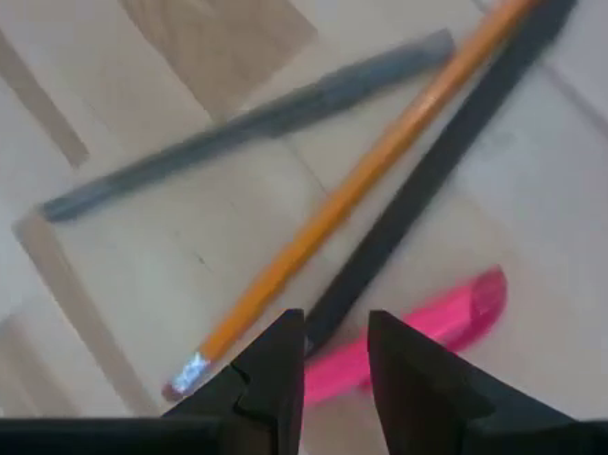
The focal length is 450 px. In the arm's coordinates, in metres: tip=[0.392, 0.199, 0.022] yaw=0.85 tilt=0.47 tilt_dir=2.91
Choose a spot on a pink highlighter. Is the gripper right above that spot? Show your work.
Pink highlighter: pixel (442, 318)
Going straight down, the gripper lands at: (348, 316)
Gap right in the picture: about 0.026 m
Gap up in the picture: about 0.000 m
Picture right, in the arm's axes = (cos(yaw), sin(yaw)) = (cos(0.85), sin(0.85)) = (0.660, 0.751)
Picture up, in the arm's axes = (-sin(yaw), cos(yaw)) = (-0.751, 0.660)
Move = gap right * picture right + gap up * picture up = 0.026 * (0.660, 0.751) + 0.000 * (-0.751, 0.660) = (0.017, 0.020) m
Goal = tip + move = (0.392, 0.199) + (0.017, 0.020) = (0.409, 0.219) m
Distance to move = sqrt(0.017^2 + 0.020^2) = 0.026 m
Lined up (within 0.02 m)? 0.026 >= 0.02, so no
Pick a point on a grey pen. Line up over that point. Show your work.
Grey pen: pixel (253, 121)
Going straight down, the gripper lands at: (348, 316)
Gap right in the picture: about -0.032 m
Gap up in the picture: about 0.064 m
Picture right, in the arm's axes = (cos(yaw), sin(yaw)) = (cos(0.85), sin(0.85)) = (0.660, 0.751)
Picture up, in the arm's axes = (-sin(yaw), cos(yaw)) = (-0.751, 0.660)
Move = gap right * picture right + gap up * picture up = -0.032 * (0.660, 0.751) + 0.064 * (-0.751, 0.660) = (-0.069, 0.018) m
Goal = tip + move = (0.392, 0.199) + (-0.069, 0.018) = (0.323, 0.217) m
Distance to move = sqrt((-0.069)^2 + 0.018^2) = 0.071 m
Lined up before moving (within 0.02 m)? 0.071 >= 0.02, so no
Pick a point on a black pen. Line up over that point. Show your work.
Black pen: pixel (428, 180)
Going straight down, the gripper lands at: (348, 316)
Gap right in the picture: about 0.024 m
Gap up in the picture: about 0.041 m
Picture right, in the arm's axes = (cos(yaw), sin(yaw)) = (cos(0.85), sin(0.85)) = (0.660, 0.751)
Picture up, in the arm's axes = (-sin(yaw), cos(yaw)) = (-0.751, 0.660)
Move = gap right * picture right + gap up * picture up = 0.024 * (0.660, 0.751) + 0.041 * (-0.751, 0.660) = (-0.015, 0.045) m
Goal = tip + move = (0.392, 0.199) + (-0.015, 0.045) = (0.377, 0.244) m
Distance to move = sqrt((-0.015)^2 + 0.045^2) = 0.047 m
Lined up before moving (within 0.02 m)? 0.047 >= 0.02, so no
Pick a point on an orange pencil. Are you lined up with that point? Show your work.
Orange pencil: pixel (365, 176)
Going straight down, the gripper lands at: (348, 316)
Gap right in the picture: about 0.005 m
Gap up in the picture: about 0.043 m
Picture right, in the arm's axes = (cos(yaw), sin(yaw)) = (cos(0.85), sin(0.85)) = (0.660, 0.751)
Picture up, in the arm's axes = (-sin(yaw), cos(yaw)) = (-0.751, 0.660)
Move = gap right * picture right + gap up * picture up = 0.005 * (0.660, 0.751) + 0.043 * (-0.751, 0.660) = (-0.029, 0.032) m
Goal = tip + move = (0.392, 0.199) + (-0.029, 0.032) = (0.363, 0.231) m
Distance to move = sqrt((-0.029)^2 + 0.032^2) = 0.043 m
Lined up (within 0.02 m)? 0.043 >= 0.02, so no
